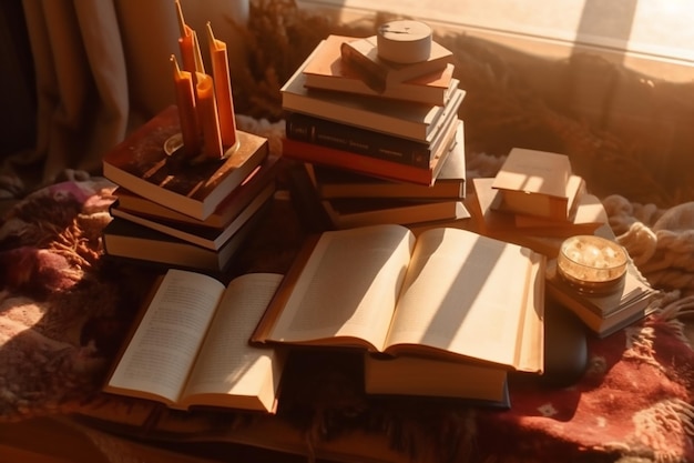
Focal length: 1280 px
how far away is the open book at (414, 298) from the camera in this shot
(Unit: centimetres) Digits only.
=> 143.4
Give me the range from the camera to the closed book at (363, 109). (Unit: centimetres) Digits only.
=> 149.7
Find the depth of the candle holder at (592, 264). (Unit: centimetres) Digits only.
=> 148.2
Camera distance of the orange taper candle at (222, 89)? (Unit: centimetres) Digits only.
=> 153.1
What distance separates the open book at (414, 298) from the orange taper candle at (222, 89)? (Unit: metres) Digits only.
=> 0.345
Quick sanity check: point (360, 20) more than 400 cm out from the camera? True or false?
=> False.
